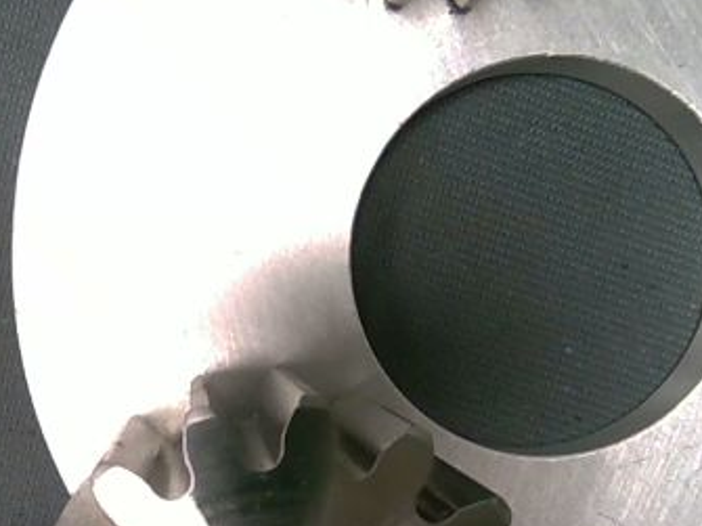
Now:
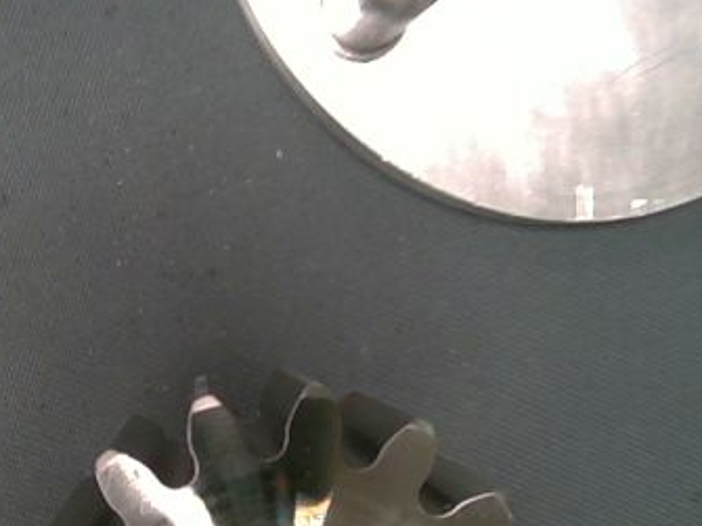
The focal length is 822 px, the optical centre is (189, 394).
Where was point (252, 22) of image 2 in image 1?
hidden
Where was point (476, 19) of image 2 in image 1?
hidden
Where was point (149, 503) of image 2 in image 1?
moved
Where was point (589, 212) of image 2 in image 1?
out of view
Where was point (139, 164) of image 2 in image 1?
out of view
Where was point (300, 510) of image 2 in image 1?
moved
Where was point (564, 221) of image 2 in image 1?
out of view
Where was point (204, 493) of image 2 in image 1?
moved
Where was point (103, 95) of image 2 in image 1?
out of view
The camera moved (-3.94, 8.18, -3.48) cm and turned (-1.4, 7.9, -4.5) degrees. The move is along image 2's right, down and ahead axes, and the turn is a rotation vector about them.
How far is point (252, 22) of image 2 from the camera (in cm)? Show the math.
Match in image 1: hidden, so can't triangulate
Depth by eye ≈ 14.8 cm
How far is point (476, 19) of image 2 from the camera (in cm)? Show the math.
Match in image 1: hidden, so can't triangulate
Depth by eye ≈ 14.9 cm
